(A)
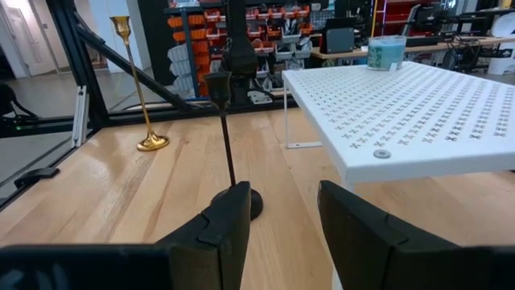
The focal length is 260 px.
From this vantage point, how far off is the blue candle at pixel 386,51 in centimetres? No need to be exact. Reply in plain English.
I'd say 37 cm.
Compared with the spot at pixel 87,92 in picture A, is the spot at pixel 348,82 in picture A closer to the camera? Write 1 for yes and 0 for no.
1
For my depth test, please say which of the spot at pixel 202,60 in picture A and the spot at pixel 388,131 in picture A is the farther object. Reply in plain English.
The spot at pixel 202,60 in picture A, I'd say.
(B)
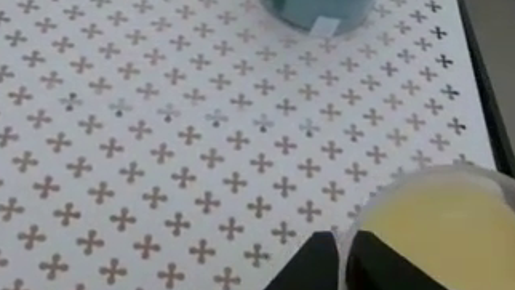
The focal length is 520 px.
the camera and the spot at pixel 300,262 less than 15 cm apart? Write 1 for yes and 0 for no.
1
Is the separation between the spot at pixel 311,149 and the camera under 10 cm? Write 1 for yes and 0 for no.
0
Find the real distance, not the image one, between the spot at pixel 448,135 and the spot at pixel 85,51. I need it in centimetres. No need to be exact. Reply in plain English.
About 13 cm.
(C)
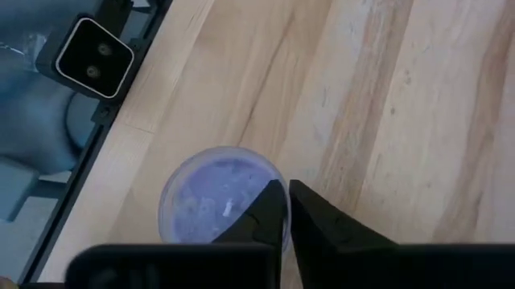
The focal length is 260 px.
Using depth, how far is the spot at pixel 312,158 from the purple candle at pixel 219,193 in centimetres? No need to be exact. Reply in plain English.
Just about 5 cm.
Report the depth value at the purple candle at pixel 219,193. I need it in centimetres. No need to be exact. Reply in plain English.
12 cm, roughly.
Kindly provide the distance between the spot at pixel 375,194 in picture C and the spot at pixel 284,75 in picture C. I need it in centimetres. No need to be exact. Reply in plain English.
~8 cm
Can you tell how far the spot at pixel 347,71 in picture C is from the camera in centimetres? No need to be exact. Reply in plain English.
I'd say 14 cm.
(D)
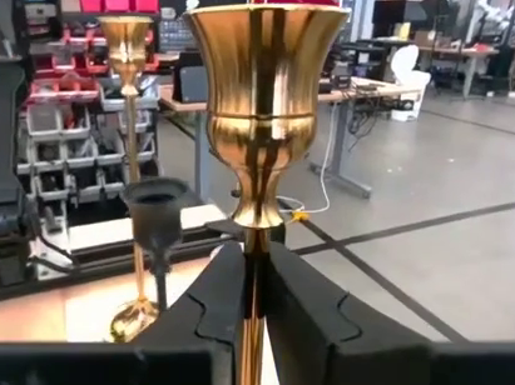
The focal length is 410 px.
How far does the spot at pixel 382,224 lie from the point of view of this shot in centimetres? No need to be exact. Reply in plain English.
Its depth is about 253 cm.
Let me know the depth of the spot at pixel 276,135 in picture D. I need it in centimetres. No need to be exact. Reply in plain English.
I'd estimate 9 cm.
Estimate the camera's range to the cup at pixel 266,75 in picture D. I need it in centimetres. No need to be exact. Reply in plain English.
Its depth is about 9 cm.
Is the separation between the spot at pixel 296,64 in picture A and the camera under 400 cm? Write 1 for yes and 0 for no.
1
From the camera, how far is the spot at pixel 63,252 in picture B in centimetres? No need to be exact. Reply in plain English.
Approximately 14 cm.
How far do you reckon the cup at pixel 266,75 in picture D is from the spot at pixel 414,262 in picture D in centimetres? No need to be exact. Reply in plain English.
Somewhere around 228 cm.
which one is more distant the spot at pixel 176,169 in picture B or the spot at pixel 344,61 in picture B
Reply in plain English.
the spot at pixel 344,61 in picture B
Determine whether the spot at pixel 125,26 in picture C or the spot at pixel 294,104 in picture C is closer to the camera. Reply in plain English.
It looks like the spot at pixel 294,104 in picture C is nearer.
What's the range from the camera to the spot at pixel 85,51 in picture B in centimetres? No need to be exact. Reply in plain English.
That's 18 cm.
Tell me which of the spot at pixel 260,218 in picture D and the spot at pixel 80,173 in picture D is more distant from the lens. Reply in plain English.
The spot at pixel 80,173 in picture D, by depth.
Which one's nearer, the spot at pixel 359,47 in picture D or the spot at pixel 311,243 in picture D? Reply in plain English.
The spot at pixel 311,243 in picture D.
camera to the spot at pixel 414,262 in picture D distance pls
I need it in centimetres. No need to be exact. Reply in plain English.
Looks like 219 cm.
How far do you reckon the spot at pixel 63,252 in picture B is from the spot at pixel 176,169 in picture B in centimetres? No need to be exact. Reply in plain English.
Around 4 cm.
